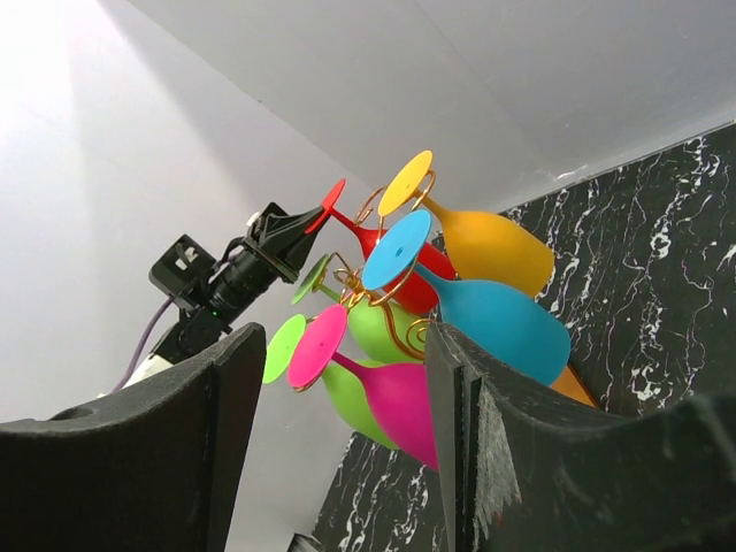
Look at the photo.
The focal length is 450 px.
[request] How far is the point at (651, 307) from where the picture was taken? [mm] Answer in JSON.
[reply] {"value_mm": 536}
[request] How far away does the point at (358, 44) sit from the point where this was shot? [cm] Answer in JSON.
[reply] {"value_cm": 76.9}
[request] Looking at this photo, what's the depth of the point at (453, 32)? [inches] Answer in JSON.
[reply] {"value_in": 27.0}
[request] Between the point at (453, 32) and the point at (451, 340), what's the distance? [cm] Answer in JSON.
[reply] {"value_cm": 69.6}
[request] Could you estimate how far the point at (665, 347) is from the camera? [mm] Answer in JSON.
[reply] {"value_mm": 496}
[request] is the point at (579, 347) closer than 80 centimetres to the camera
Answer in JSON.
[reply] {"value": true}
